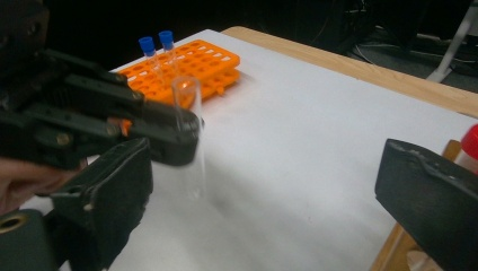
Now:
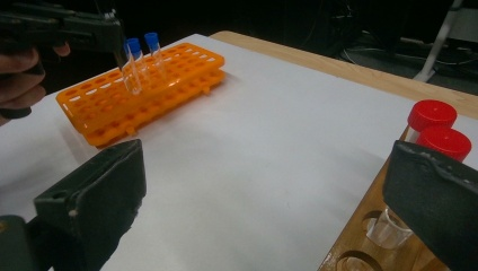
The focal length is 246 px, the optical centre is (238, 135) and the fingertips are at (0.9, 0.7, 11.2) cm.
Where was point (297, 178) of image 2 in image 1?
[318, 190]
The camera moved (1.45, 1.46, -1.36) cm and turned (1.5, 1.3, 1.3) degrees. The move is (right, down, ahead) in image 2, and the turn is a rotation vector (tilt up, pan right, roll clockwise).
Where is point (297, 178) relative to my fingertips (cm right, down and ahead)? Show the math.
In image 1: (318, 190)
Lens distortion: small
With the camera's turn undone = (318, 190) rotated by (-1.5, -1.3, -1.3) degrees = (314, 195)
Shift in x = 314 - 297 = 17 px
Pixels from centre = 314 - 238 = 76 px
Depth = (focal length * move right - pixels from centre * move ahead) / shift = (246 * 1.45 - 76 * (-1.36)) / 17 = (356.7 - (-103.36)) / 17 = 460.06 / 17 = 27.1 cm
Right of the camera = (x - centre x) * depth / focal length = (297 - 238) * 27.1 / 246 = 6.5 cm
Down from the camera = (y - centre y) * depth / focal length = (178 - 135) * 27.1 / 246 = 4.7 cm
Offset = (right, down, depth) - fingertips = (6.5, 4.7, 27.1) - (0.9, 0.7, 11.2) = (5.6, 4.0, 15.9) cm
Would the fingertips close on that exact spot? no
